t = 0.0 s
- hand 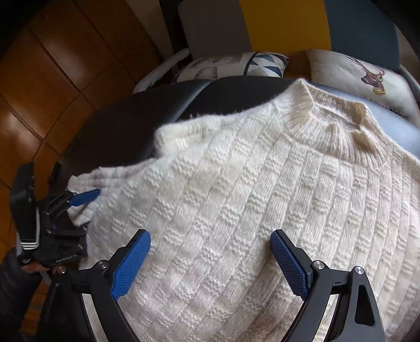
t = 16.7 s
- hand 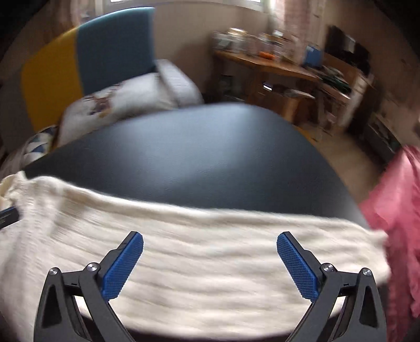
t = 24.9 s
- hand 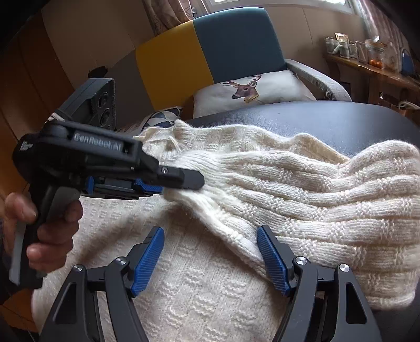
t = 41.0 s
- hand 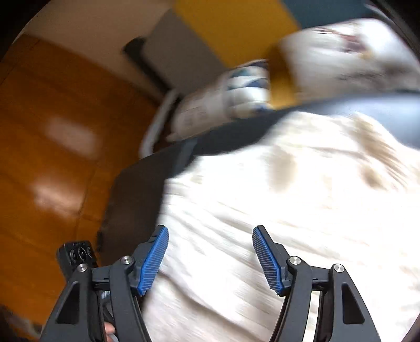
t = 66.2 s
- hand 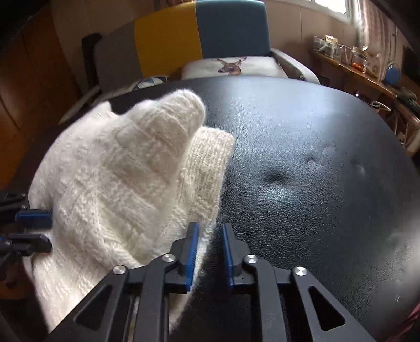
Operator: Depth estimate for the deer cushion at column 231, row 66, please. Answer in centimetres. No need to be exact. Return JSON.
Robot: {"result_cm": 56}
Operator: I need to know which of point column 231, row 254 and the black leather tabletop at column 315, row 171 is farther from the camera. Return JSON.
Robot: {"result": "black leather tabletop at column 315, row 171"}
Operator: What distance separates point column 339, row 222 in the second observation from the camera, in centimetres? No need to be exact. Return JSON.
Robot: {"result_cm": 15}
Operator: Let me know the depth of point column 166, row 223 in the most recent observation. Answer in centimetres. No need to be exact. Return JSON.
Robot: {"result_cm": 11}
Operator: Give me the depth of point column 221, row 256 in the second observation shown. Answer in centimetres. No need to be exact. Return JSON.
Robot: {"result_cm": 13}
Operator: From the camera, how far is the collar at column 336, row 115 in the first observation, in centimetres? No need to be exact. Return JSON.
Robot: {"result_cm": 14}
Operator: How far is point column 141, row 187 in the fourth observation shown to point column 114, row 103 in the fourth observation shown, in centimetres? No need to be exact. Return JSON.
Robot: {"result_cm": 100}
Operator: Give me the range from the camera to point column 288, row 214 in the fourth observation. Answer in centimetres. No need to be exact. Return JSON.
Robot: {"result_cm": 15}
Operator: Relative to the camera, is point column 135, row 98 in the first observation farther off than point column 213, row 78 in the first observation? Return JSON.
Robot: {"result": false}
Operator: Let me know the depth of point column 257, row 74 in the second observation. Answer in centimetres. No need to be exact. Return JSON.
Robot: {"result_cm": 64}
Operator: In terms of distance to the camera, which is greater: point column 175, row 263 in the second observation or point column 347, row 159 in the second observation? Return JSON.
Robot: {"result": "point column 347, row 159 in the second observation"}
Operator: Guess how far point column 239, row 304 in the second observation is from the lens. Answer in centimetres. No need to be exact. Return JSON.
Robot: {"result_cm": 11}
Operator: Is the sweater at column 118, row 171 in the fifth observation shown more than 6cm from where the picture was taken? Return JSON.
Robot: {"result": true}
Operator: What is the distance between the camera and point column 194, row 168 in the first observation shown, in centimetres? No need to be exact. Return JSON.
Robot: {"result_cm": 15}
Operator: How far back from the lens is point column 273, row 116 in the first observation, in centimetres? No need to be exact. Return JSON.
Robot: {"result_cm": 16}
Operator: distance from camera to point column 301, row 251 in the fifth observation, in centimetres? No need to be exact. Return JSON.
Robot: {"result_cm": 9}
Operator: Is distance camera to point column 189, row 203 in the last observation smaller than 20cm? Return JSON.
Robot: {"result": true}
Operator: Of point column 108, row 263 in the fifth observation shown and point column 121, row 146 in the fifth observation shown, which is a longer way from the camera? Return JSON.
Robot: {"result": "point column 121, row 146 in the fifth observation shown"}
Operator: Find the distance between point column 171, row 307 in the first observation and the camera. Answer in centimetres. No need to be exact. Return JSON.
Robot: {"result_cm": 11}
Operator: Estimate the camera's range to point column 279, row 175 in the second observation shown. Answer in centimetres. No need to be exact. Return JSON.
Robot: {"result_cm": 20}
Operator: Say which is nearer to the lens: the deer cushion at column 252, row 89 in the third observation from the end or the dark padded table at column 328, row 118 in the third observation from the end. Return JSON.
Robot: {"result": "dark padded table"}
